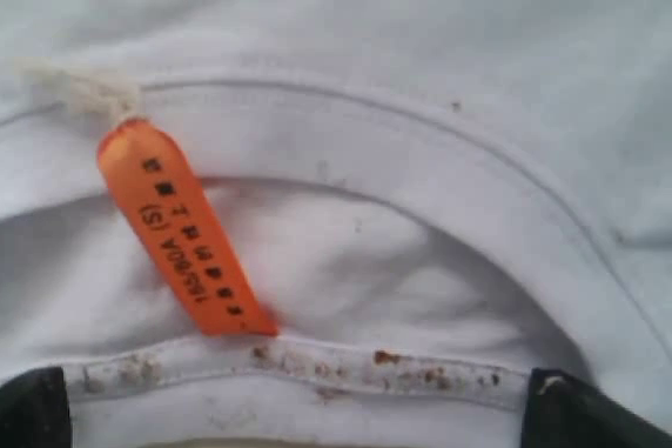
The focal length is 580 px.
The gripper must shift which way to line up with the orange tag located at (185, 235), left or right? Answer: left
